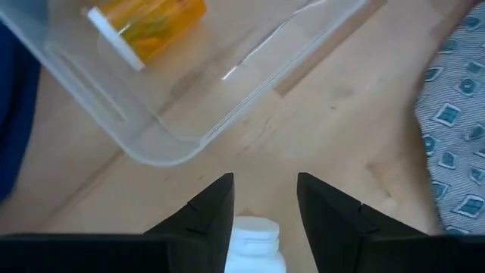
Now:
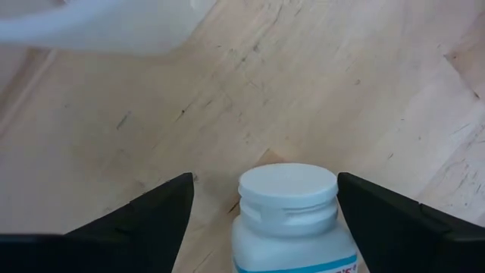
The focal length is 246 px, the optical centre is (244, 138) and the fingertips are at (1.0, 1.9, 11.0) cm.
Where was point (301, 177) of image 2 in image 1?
[259, 226]
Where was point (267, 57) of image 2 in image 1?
[253, 153]
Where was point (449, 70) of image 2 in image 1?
[367, 175]
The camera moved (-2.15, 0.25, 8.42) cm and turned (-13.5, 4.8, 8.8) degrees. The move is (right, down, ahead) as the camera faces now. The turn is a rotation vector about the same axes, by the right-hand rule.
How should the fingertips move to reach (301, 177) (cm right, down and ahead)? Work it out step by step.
In image 1: (259, 226)
Lens distortion: small
With the camera's turn undone = (259, 226) rotated by (13.5, -4.8, -8.8) degrees = (246, 163)
Parallax in x = 246 − 301 = -55 px
Pixels from centre = 246 − 244 = 2 px
Depth = (focal length × move right − pixels from centre × move ahead) ÷ parallax = (246 × (-2.15) − 2 × 8.42) ÷ (-55) = (-528.9 − 16.84) ÷ (-55) = -545.74 ÷ (-55) = 9.9 cm
Right of the camera = (x − centre x) × depth ÷ focal length = (301 − 244) × 9.9 ÷ 246 = 2.3 cm
Down from the camera = (y − centre y) × depth ÷ focal length = (177 − 138) × 9.9 ÷ 246 = 1.6 cm
From the fingertips = (right, down, depth) − fingertips = (2.3, 1.6, 9.9) − (1.0, 1.9, 11.0) = (1.3, -0.3, -1.1) cm
If I closed now, would that point be between the fingertips? yes
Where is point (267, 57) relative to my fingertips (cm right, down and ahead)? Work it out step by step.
In image 1: (253, 153)
Lens distortion: small
With the camera's turn undone = (253, 153) rotated by (13.5, -4.8, -8.8) degrees = (230, 95)
Parallax in y = 95 − 57 = 38 px
Pixels from centre = 95 − 138 = -43 px
Depth = (focal length × move down − pixels from centre × move ahead) ÷ parallax = (246 × 0.25 − (-43) × 8.42) ÷ 38 = (61.5 − (-362.06)) ÷ 38 = 423.56 ÷ 38 = 11.1 cm
Right of the camera = (x − centre x) × depth ÷ focal length = (267 − 244) × 11.1 ÷ 246 = 1.0 cm
Down from the camera = (y − centre y) × depth ÷ focal length = (57 − 138) × 11.1 ÷ 246 = -3.7 cm
From the fingertips = (right, down, depth) − fingertips = (1.0, -3.7, 11.1) − (1.0, 1.9, 11.0) = (0.0, -5.6, 0.1) cm
If I closed now, would that point be between the fingertips? no
